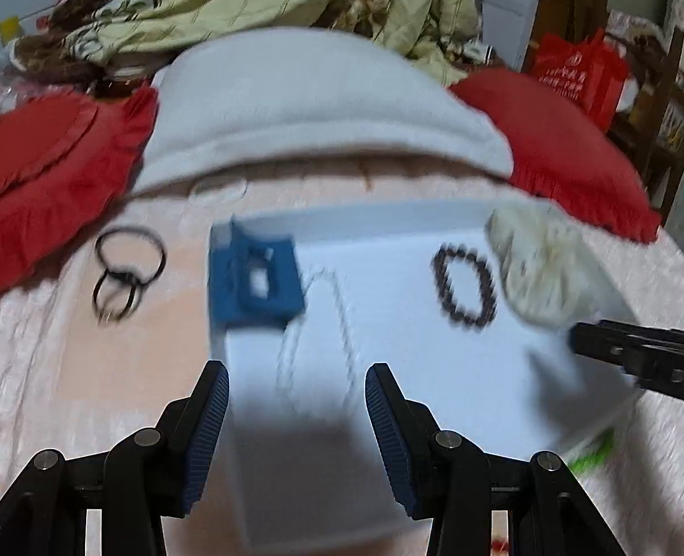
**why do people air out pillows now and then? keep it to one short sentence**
Airing them out lets moisture and stale smells escape.

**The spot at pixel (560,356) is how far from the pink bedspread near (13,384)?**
0.410 meters

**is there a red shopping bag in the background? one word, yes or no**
Yes

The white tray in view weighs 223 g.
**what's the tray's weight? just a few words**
223 g

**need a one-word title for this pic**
Jewelry

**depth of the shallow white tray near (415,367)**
0.219 meters

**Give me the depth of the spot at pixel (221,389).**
0.104 meters

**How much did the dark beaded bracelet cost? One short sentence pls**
The photo doesn't show what the bracelet cost.

